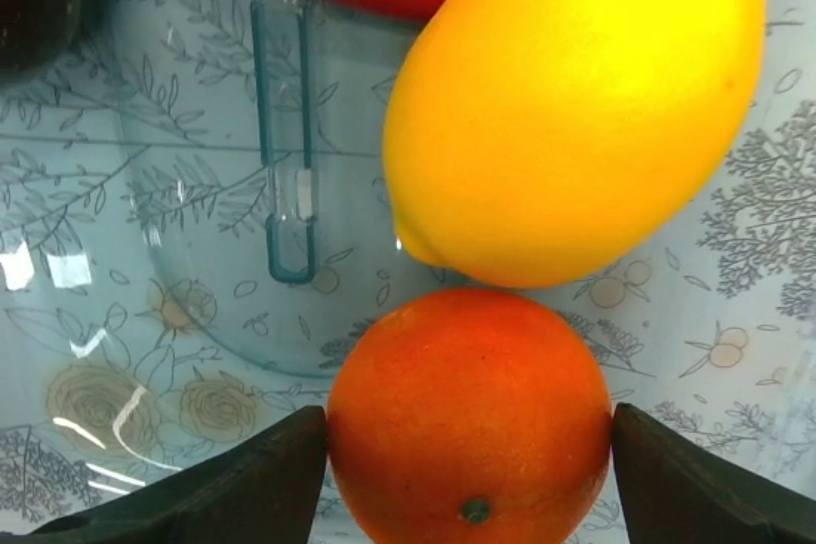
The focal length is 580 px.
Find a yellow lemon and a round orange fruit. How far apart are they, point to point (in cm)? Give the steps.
Yellow lemon: pixel (564, 113), depth ~ 10.1 cm
Round orange fruit: pixel (471, 405), depth ~ 12.5 cm
Gap in the image plane ~ 5.6 cm
Depth gap = 12.5 - 10.1 = 2.4 cm
Total distance = sqrt(gap in the image plane**2 + depth gap**2) = sqrt(5.6**2 + 2.4**2) = 6.1 cm
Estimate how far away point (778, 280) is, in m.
0.181
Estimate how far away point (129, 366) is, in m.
0.195
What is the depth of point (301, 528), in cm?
12.8
